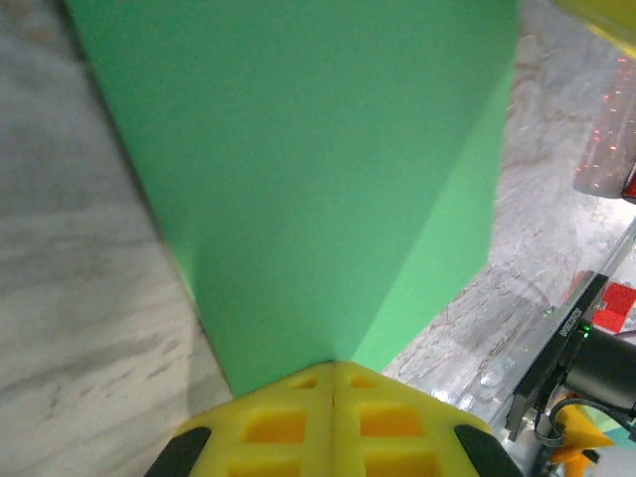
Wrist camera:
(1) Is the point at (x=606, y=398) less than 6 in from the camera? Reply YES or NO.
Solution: NO
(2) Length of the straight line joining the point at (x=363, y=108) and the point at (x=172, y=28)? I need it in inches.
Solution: 1.4 in
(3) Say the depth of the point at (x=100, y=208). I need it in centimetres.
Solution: 4.5 cm
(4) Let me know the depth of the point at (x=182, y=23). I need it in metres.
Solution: 0.044 m
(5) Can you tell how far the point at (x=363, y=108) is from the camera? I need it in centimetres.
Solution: 7.0 cm
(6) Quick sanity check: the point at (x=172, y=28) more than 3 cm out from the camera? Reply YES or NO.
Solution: YES
